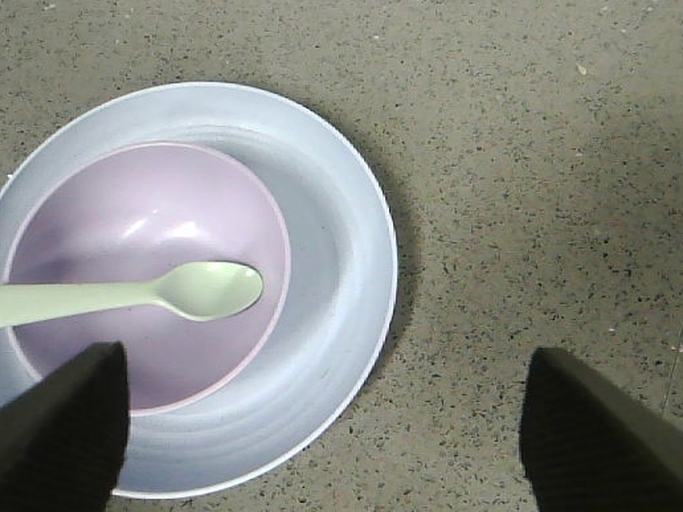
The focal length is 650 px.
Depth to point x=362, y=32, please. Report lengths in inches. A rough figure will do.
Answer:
17
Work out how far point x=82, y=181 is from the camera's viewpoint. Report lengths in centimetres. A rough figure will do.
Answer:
33
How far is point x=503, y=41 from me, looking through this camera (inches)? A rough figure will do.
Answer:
16
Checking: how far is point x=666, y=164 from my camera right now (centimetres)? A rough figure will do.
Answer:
38
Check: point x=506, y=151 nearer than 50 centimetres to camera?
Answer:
Yep
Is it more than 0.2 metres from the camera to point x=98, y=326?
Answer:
Yep
